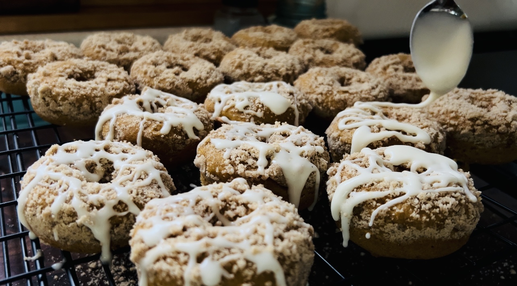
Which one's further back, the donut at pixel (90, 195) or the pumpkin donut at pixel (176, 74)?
pumpkin donut
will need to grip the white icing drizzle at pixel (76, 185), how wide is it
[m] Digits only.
0.076
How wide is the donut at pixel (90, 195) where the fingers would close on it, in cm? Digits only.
8.1
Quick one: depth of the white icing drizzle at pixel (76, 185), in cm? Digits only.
29.3
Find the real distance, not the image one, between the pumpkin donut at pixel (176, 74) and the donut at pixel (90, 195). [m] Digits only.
0.176
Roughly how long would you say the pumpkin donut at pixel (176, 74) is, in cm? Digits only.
7.2
